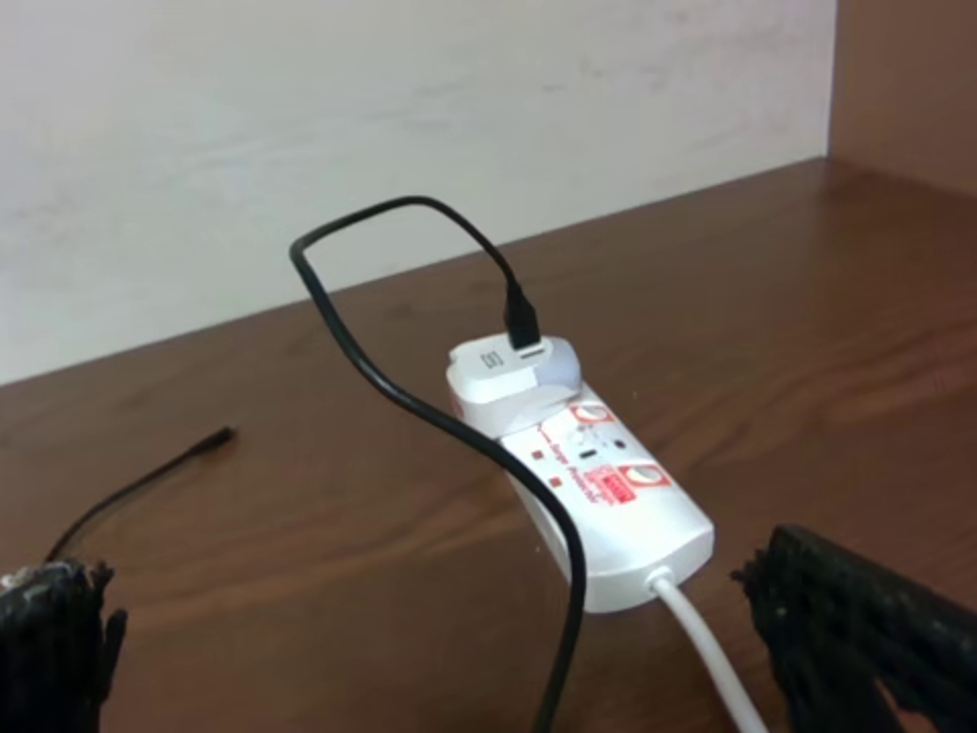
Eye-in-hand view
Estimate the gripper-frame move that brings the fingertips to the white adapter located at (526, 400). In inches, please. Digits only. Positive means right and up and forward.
2.4, -3.5, 9.2
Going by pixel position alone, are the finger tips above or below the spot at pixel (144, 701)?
above
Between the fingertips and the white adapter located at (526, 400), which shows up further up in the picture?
the white adapter located at (526, 400)
